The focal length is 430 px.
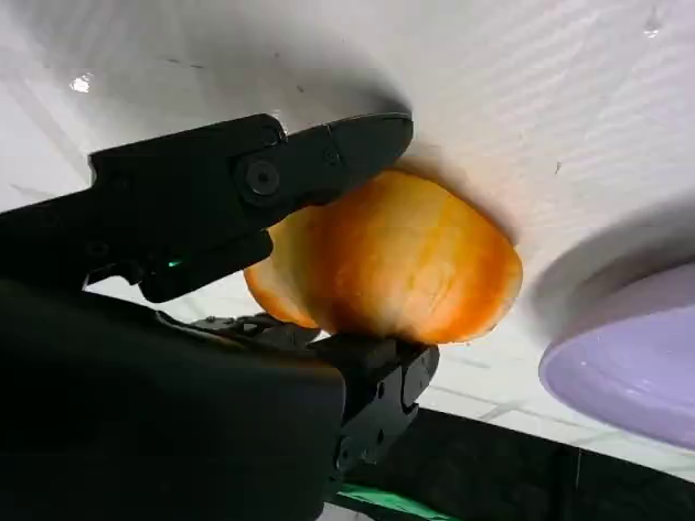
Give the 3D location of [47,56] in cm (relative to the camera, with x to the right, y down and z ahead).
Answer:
(-10.0, -6.8, 14.5)

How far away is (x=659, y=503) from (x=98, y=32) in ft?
2.813

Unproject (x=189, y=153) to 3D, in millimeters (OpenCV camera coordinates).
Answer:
(-27, -19, 75)

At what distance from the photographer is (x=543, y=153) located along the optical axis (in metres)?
0.124

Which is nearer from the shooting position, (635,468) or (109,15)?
(109,15)

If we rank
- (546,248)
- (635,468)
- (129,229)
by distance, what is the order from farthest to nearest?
(635,468)
(546,248)
(129,229)

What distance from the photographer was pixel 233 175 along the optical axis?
0.080 metres

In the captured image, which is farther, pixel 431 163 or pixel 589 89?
pixel 431 163

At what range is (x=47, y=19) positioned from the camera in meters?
0.131

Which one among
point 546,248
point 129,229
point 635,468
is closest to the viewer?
point 129,229

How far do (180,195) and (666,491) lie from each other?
0.844m

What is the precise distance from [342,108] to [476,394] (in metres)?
0.302

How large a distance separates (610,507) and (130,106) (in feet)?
2.618

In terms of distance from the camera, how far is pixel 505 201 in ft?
0.478

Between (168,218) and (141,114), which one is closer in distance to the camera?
(168,218)

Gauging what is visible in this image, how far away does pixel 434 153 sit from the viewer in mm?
136

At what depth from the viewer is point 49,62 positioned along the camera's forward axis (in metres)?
0.147

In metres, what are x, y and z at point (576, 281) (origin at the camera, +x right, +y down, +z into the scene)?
(0.093, 0.009, 0.174)

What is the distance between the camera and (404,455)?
26.43 inches

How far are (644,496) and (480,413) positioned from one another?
0.442m

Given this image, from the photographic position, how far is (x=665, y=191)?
12.3 cm

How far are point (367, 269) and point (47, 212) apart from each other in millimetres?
74

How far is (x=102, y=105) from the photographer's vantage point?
6.29 inches
